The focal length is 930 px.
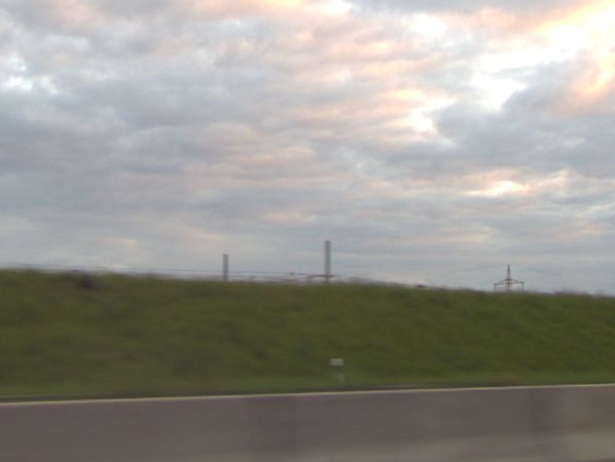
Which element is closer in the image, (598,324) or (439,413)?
(439,413)

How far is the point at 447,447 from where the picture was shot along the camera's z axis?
354 inches

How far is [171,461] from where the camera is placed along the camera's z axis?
23.3 ft

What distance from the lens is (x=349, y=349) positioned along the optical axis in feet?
123

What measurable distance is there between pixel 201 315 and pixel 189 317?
2.30ft

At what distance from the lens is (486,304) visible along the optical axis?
155 ft

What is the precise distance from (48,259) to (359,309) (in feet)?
45.1

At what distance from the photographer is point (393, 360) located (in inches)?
1492

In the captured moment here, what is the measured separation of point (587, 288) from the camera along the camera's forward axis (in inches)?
2223

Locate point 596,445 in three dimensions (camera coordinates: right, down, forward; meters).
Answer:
(3.02, 2.19, 10.28)

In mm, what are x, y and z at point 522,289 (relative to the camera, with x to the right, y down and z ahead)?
(11160, 3098, 51692)

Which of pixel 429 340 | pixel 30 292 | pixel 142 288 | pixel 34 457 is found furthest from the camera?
pixel 429 340

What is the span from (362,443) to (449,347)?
3344 centimetres

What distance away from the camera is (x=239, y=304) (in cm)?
3756

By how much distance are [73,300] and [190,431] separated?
1062 inches

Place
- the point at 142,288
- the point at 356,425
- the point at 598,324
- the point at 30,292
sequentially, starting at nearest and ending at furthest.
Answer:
the point at 356,425 < the point at 30,292 < the point at 142,288 < the point at 598,324

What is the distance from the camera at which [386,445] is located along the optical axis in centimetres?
854

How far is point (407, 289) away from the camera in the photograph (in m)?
45.2

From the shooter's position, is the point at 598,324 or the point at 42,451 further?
the point at 598,324

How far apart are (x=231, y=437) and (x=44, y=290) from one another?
27057 millimetres

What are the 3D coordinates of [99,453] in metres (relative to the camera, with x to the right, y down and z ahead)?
(-1.56, 1.60, 6.76)

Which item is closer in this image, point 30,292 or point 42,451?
point 42,451

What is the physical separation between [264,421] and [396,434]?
1.47 meters
